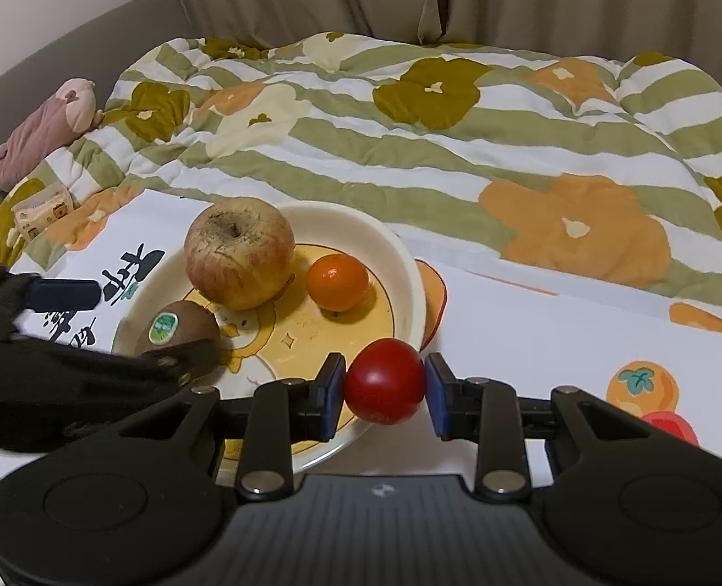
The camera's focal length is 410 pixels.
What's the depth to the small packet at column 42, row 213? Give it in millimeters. 715 mm
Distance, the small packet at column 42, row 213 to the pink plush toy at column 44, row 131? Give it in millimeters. 294 mm
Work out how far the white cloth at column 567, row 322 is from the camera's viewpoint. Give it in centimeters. 22.4 cm
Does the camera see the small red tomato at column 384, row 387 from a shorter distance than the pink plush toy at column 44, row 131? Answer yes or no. Yes
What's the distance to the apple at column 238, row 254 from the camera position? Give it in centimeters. 22.3 cm
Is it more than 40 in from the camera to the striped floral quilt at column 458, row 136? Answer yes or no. No
